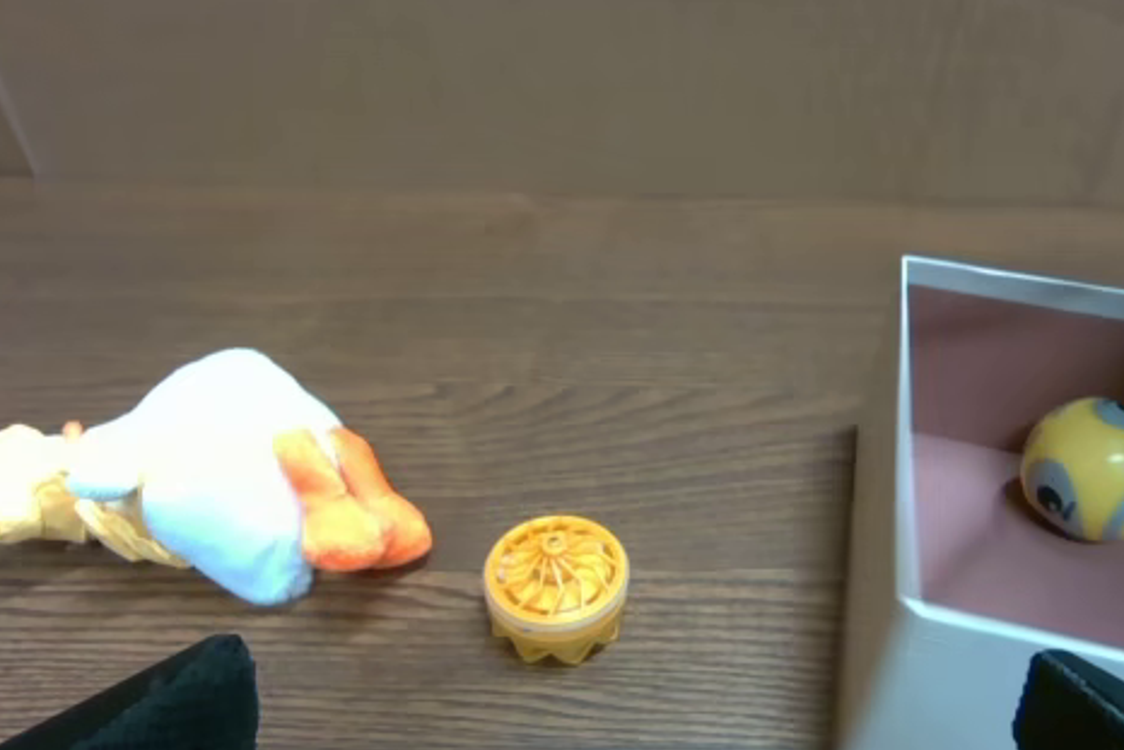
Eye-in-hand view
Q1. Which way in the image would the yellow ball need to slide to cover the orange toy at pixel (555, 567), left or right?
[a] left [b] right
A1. a

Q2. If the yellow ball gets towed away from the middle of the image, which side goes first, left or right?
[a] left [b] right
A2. b

